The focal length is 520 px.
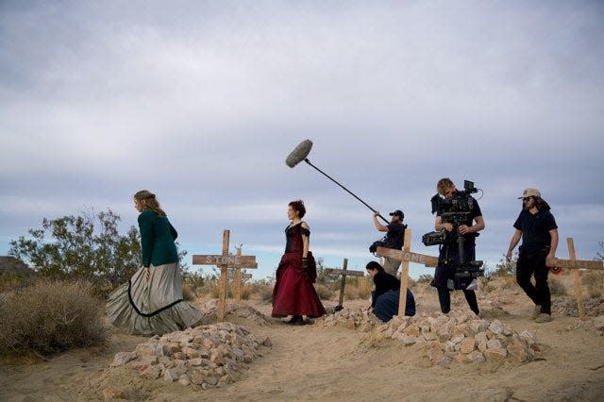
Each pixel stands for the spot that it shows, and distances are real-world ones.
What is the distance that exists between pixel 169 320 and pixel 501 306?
7.77 metres

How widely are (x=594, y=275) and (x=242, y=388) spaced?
12837 mm

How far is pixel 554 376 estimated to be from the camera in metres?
4.59

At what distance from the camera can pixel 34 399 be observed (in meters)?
5.14

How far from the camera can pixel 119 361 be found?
5.31m

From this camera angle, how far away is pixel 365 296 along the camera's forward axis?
15.7 metres

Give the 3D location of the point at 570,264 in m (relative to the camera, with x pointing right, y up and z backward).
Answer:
(4.35, -1.03, -8.38)

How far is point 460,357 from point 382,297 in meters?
2.93

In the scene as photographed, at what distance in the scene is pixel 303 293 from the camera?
29.4 feet

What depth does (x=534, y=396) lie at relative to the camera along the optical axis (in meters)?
4.02

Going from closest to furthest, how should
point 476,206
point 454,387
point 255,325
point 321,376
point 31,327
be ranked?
point 454,387 < point 321,376 < point 31,327 < point 476,206 < point 255,325

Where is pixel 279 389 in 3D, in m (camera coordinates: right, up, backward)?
(-0.21, -1.79, -4.91)

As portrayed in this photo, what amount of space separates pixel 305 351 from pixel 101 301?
4712 mm

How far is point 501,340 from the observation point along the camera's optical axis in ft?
17.9

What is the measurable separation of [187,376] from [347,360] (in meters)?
1.93

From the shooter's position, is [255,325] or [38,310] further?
[255,325]

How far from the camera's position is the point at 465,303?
1185cm

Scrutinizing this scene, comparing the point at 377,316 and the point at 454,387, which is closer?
the point at 454,387

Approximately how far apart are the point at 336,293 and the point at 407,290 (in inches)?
343

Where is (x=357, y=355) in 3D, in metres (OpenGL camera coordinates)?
(0.66, -1.85, -6.21)

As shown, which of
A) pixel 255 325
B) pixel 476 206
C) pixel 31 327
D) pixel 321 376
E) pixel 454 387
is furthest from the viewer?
pixel 255 325

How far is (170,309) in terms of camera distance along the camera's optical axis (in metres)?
7.18

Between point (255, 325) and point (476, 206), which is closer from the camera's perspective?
point (476, 206)
